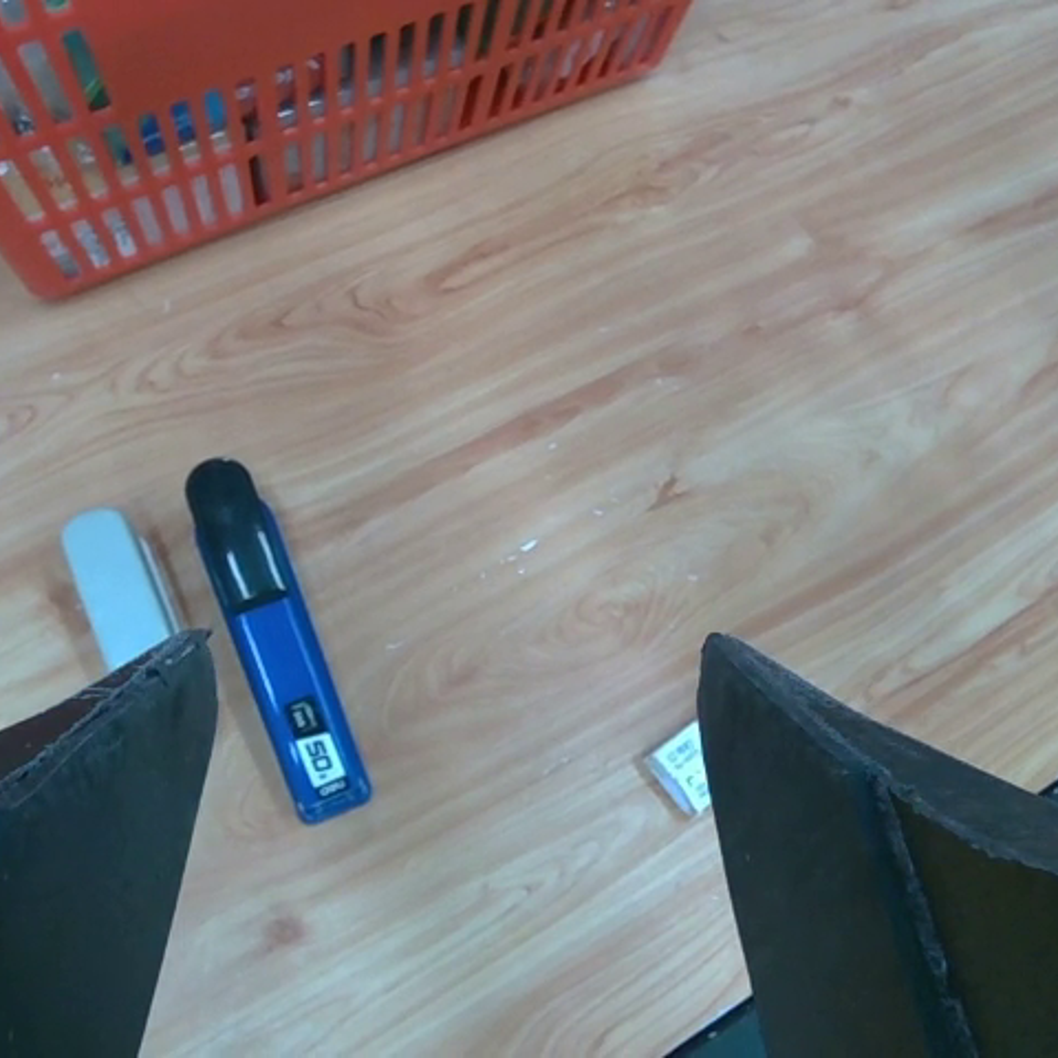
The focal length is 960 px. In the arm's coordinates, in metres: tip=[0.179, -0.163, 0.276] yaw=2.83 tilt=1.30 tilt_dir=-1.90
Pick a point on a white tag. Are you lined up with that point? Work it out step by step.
White tag: at (677, 765)
Going straight down, the gripper lands at: (416, 833)
Error right in the picture ≈ 0.108 m
Error up in the picture ≈ 0.026 m
Picture right, in the arm's axes = (cos(yaw), sin(yaw)) = (cos(2.83), sin(2.83)) = (-0.952, 0.307)
Picture up, in the arm's axes = (-sin(yaw), cos(yaw)) = (-0.307, -0.952)
Move = error right · picture right + error up · picture up = 0.108 · (-0.952, 0.307) + 0.026 · (-0.307, -0.952) = (-0.111, 0.008) m
Goal = tip + move = (0.179, -0.163) + (-0.111, 0.008) = (0.068, -0.155) m
Distance to move = √((-0.111)² + 0.008²) = 0.111 m
Lined up (within 0.02 m)? 0.111 ≥ 0.02, so no
